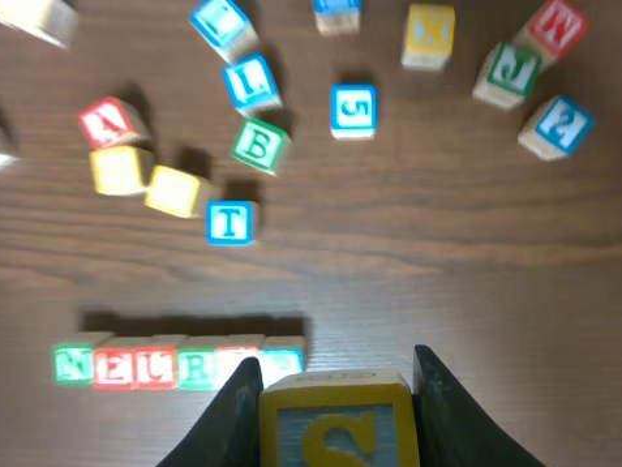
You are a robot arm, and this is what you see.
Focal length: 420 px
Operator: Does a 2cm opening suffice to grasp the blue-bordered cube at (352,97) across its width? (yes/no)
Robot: no
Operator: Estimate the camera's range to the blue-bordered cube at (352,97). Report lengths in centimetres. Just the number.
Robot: 28.6
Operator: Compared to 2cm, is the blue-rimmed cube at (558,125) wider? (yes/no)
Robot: yes
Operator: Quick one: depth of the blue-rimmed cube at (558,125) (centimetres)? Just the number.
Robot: 28.0
